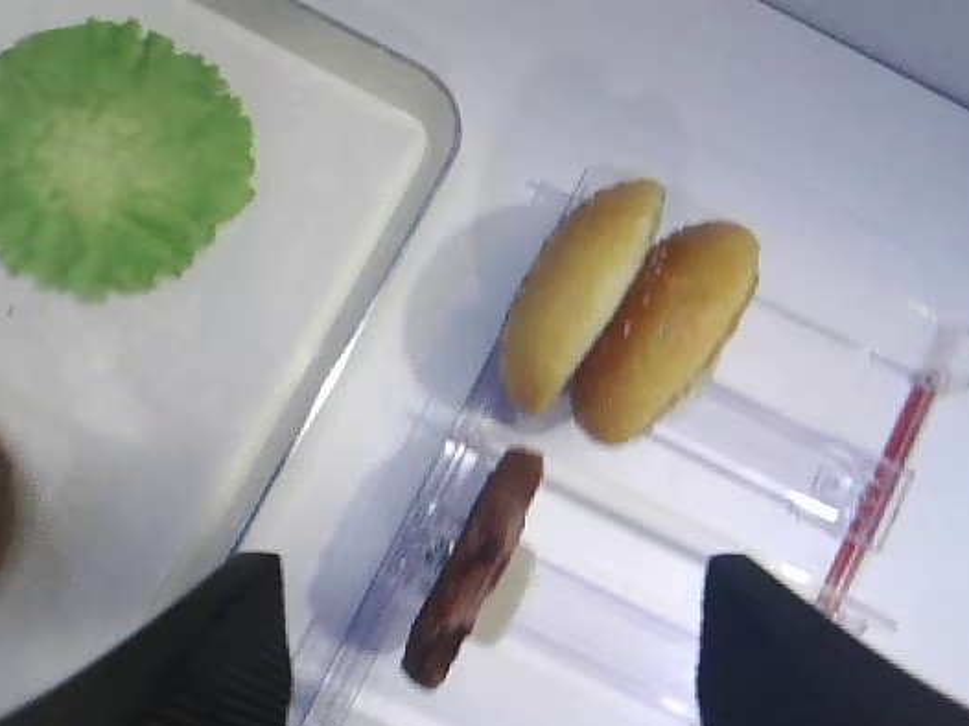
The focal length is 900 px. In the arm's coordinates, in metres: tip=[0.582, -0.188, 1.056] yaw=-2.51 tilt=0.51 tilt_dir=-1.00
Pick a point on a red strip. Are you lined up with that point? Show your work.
Red strip: pixel (877, 496)
Where the gripper would land: (476, 588)
Gap right in the image: about 0.171 m
Gap up in the image: about 0.034 m
Image right, in the arm's axes = (cos(yaw), sin(yaw)) = (cos(-2.51), sin(-2.51)) = (-0.807, -0.590)
Image up, in the arm's axes = (-sin(yaw), cos(yaw)) = (0.590, -0.807)
Move = gap right * image right + gap up * image up = 0.171 * (-0.807, -0.590) + 0.034 * (0.590, -0.807) = (-0.118, -0.128) m
Goal = tip + move = (0.582, -0.188) + (-0.118, -0.128) = (0.464, -0.316) m
Length of the move = sqrt((-0.118)^2 + (-0.128)^2) = 0.174 m
Lined up (within 0.02 m)? 0.174 >= 0.02, so no
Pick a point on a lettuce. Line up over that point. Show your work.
Lettuce: pixel (104, 142)
Where the gripper would land: (476, 588)
Gap right in the image: about -0.151 m
Gap up in the image: about 0.171 m
Image right, in the arm's axes = (cos(yaw), sin(yaw)) = (cos(-2.51), sin(-2.51)) = (-0.807, -0.590)
Image up, in the arm's axes = (-sin(yaw), cos(yaw)) = (0.590, -0.807)
Move = gap right * image right + gap up * image up = -0.151 * (-0.807, -0.590) + 0.171 * (0.590, -0.807) = (0.223, -0.049) m
Goal = tip + move = (0.582, -0.188) + (0.223, -0.049) = (0.805, -0.237) m
Length of the move = sqrt(0.223^2 + (-0.049)^2) = 0.228 m
Already lined up (within 0.02 m)? 0.228 >= 0.02, so no
